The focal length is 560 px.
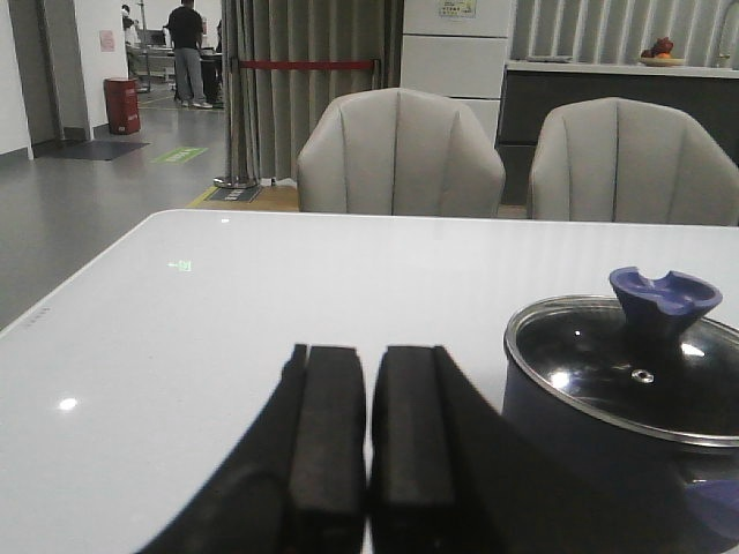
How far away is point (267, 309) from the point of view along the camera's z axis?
0.596 m

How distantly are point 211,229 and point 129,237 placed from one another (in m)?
0.111

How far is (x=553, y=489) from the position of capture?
0.070 m

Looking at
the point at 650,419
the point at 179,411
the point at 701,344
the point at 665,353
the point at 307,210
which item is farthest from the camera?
the point at 307,210

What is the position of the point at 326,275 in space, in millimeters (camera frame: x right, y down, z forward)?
(-54, 29, 688)

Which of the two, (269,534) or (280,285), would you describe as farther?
(280,285)

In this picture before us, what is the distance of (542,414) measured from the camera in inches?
12.88

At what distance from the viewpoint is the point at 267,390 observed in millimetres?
460

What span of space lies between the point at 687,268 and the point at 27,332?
777mm

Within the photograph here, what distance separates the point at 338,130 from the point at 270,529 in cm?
130.4

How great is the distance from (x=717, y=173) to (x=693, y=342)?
3.530ft

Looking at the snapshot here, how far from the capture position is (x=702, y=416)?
0.297 meters

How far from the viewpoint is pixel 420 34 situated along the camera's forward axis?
3034mm

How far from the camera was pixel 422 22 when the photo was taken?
9.903ft

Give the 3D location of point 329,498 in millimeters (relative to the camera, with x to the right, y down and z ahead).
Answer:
(-5, 33, 75)

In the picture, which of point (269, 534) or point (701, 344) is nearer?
point (269, 534)

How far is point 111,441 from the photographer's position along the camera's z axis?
1.308 feet

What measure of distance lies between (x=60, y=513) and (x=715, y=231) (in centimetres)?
95.6

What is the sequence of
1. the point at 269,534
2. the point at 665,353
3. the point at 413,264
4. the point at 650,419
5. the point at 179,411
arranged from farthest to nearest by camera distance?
1. the point at 413,264
2. the point at 179,411
3. the point at 665,353
4. the point at 650,419
5. the point at 269,534

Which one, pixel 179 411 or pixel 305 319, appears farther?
pixel 305 319

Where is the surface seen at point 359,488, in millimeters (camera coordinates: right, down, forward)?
(-1, 32, 78)

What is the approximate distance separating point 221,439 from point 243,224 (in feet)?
1.616

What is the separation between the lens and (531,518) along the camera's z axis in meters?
0.065
